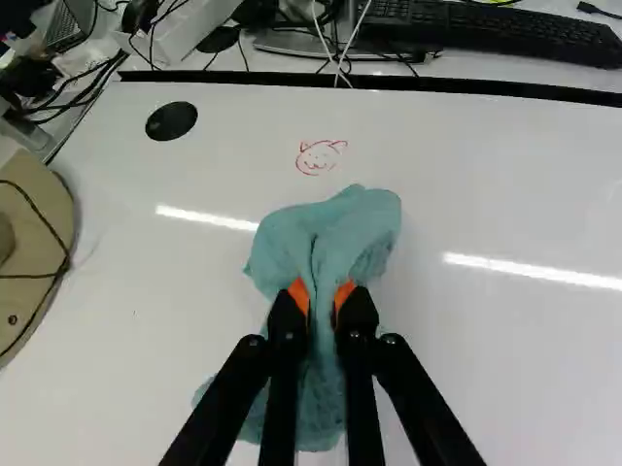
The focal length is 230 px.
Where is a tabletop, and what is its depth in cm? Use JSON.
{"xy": [505, 233], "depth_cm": 26.6}
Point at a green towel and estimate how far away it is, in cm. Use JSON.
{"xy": [335, 233], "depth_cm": 15.0}
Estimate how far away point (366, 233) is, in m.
0.154
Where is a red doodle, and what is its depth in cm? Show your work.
Pixel: (320, 158)
Endpoints: (295, 158), (339, 158)
Span in the image = 339 − 295 = 44 px
Real span ≈ 6.3 cm
Depth = focal length × real span ÷ span in the image = 230 × 6.3 ÷ 44 = 32.9 cm
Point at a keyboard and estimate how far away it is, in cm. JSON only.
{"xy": [505, 31], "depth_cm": 35.7}
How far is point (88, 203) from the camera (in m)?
0.334
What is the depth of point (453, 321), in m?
0.234
